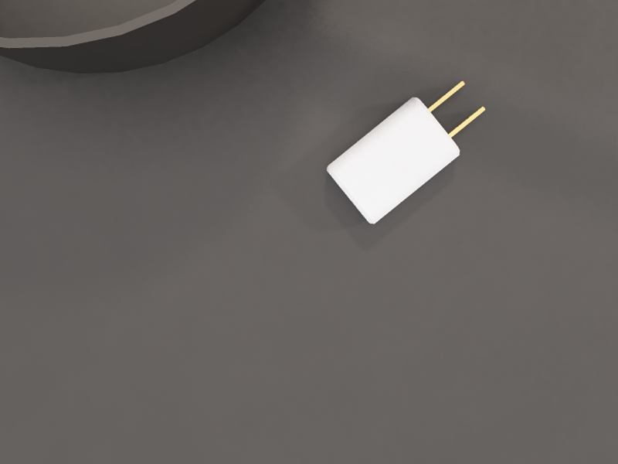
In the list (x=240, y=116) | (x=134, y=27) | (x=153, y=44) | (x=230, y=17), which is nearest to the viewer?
(x=134, y=27)

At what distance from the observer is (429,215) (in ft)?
1.65

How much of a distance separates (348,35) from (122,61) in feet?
0.31

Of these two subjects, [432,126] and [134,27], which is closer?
[134,27]

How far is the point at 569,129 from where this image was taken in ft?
1.65

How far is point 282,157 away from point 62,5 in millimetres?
105

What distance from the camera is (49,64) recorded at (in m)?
0.46

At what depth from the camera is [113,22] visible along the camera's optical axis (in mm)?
497

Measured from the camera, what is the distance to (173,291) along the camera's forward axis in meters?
0.51

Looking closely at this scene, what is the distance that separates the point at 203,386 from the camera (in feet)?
1.66

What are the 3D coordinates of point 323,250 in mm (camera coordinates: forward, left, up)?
(504, -6, -8)

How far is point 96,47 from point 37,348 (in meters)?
0.15

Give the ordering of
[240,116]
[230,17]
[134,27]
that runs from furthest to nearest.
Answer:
[240,116] > [230,17] > [134,27]

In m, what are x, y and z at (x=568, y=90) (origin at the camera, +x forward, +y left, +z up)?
(0.502, -0.103, 0.056)

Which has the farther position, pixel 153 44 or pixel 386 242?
pixel 386 242

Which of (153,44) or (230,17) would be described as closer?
(153,44)

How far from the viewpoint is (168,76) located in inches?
19.76

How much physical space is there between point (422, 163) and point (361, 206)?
29 millimetres

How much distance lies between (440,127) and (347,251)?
0.06 meters

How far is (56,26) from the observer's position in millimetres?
497

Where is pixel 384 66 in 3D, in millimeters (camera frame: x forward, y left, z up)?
(502, -30, 65)

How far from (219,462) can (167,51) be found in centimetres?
16.4

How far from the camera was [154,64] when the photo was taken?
1.636 ft
